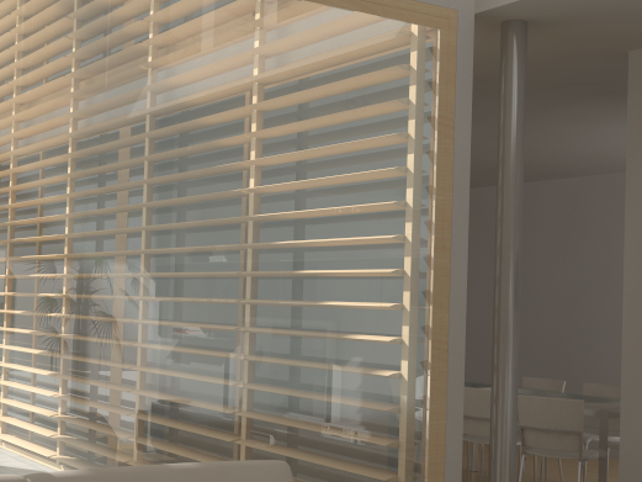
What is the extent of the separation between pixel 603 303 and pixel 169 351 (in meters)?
7.29

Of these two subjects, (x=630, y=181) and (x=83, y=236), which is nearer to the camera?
(x=83, y=236)

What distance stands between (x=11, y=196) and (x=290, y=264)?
1.20 metres

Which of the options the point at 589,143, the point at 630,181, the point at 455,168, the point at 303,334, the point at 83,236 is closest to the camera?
the point at 83,236

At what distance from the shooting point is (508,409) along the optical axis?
5.05 meters

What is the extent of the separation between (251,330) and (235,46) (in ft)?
3.72

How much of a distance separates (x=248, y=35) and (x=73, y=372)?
151 cm

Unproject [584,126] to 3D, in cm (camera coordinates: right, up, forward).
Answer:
(189, 82, 804)

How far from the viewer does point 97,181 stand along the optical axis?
399 cm

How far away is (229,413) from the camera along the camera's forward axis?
14.0ft

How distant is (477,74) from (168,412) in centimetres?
313

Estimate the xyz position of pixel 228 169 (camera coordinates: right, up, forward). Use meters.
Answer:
(-0.37, 0.28, 4.31)

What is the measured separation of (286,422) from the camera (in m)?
4.43

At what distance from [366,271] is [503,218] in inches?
31.9

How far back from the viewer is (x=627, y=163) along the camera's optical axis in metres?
5.69

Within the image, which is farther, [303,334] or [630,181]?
[630,181]

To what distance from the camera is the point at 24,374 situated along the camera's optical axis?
381 centimetres

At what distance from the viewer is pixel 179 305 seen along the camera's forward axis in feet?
13.7

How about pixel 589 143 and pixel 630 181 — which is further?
pixel 589 143

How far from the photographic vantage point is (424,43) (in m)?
4.90

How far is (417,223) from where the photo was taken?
4848 millimetres

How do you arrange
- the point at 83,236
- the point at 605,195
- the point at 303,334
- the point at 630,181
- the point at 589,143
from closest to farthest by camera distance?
the point at 83,236 < the point at 303,334 < the point at 630,181 < the point at 589,143 < the point at 605,195

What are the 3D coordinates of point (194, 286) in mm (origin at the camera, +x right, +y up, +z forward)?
(-492, -177, 4206)
